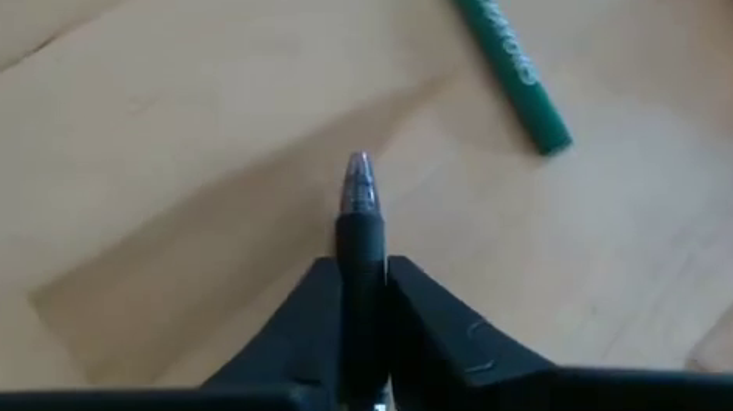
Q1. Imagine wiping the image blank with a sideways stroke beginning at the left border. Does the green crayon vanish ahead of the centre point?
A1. No.

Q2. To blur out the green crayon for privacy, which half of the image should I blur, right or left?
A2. Right.

